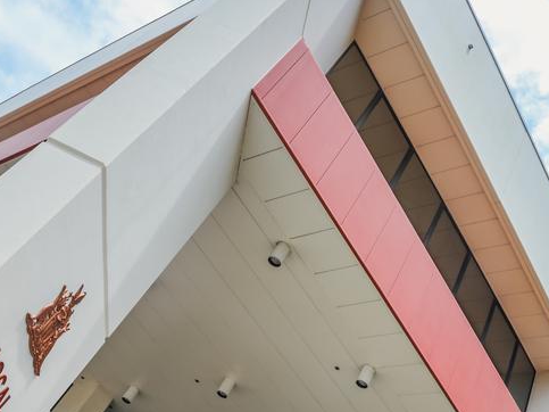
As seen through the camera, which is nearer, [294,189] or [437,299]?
[294,189]

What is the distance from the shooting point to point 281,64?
5320 millimetres

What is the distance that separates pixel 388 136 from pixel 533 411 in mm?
5798

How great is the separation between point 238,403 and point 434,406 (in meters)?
2.86

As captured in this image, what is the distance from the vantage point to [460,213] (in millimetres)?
8822

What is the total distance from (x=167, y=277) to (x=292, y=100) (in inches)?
110

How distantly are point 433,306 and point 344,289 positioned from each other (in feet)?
3.62

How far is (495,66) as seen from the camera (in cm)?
875

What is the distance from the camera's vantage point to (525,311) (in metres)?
9.72

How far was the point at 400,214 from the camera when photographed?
19.2ft

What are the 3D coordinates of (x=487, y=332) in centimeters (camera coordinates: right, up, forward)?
(366, -218, 958)

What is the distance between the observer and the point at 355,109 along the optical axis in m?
8.20

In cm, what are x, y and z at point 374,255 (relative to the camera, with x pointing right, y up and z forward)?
(97, -48, 534)

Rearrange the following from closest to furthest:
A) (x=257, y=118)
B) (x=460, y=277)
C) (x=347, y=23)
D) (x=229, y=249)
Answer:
(x=257, y=118), (x=229, y=249), (x=347, y=23), (x=460, y=277)

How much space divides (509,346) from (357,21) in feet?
21.5

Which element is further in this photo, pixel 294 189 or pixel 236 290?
pixel 236 290

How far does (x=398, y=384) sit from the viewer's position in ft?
20.1

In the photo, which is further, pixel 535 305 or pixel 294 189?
pixel 535 305

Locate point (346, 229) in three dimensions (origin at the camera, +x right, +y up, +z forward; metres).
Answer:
(0.67, -0.22, 5.12)

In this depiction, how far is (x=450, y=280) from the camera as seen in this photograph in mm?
9069

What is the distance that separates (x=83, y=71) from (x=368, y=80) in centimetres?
471

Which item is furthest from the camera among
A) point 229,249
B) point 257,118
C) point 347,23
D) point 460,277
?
point 460,277

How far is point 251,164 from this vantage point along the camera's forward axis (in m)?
5.30
